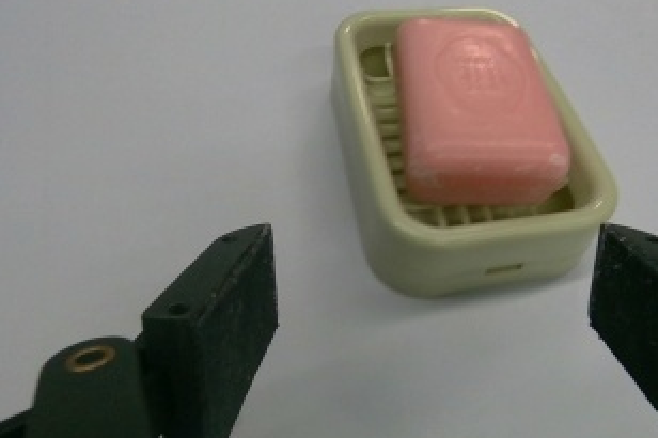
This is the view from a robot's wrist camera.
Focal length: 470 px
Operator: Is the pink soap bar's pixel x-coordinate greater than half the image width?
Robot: yes
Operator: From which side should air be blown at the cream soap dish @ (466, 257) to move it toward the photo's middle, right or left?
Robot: right
